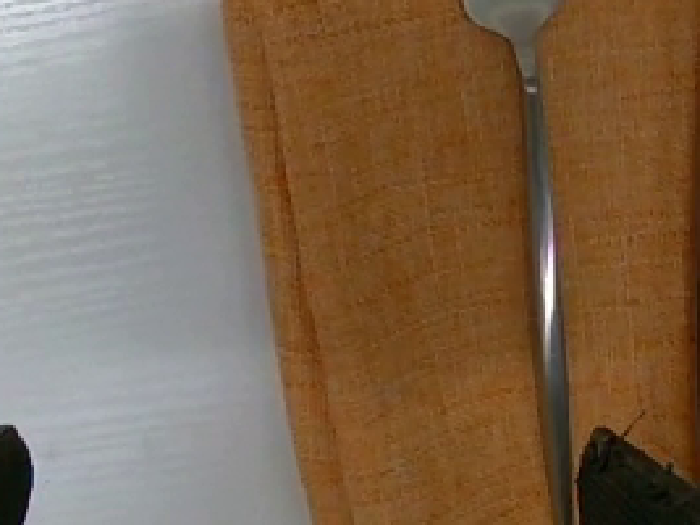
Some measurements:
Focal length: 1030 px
Given 150 millimeters, is the surface at 114,208 nearer the camera than that? Format: JSON
Answer:
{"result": false}
Given 140 millimeters, is the surface at 675,334 nearer the camera than that? Format: JSON
Answer:
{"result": false}
Given 140 millimeters, is the surface at 213,437 nearer the camera than that? Format: JSON
Answer:
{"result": false}
Given 200 millimeters, is the surface at 289,148 nearer the camera than that? Format: JSON
Answer:
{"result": false}
Given 500 millimeters, is the surface at 308,59 nearer the camera than that? Format: JSON
Answer:
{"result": true}
